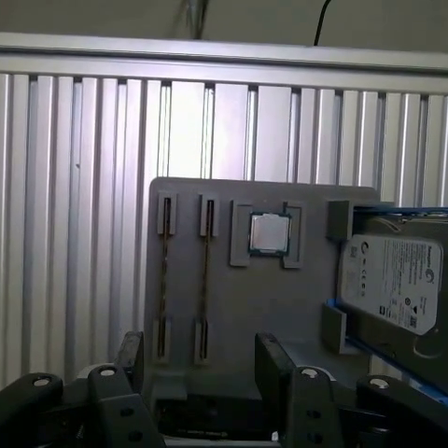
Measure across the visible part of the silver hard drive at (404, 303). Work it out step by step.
True size ~ 9.8 cm
Endpoints: (404, 217), (404, 368)
Size in pixels = 368 - 217 = 151 px
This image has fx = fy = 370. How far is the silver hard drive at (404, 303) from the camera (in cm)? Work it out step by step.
Distance from the camera = focal length * true size / size in pixels = 370 * 9.8 / 151 = 24.0 cm
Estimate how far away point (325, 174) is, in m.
0.332
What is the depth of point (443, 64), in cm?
32.9
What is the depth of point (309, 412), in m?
0.084
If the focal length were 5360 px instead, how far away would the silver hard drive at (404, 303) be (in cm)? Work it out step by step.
Distance from the camera = focal length * true size / size in pixels = 5360 * 9.8 / 151 = 347.9 cm
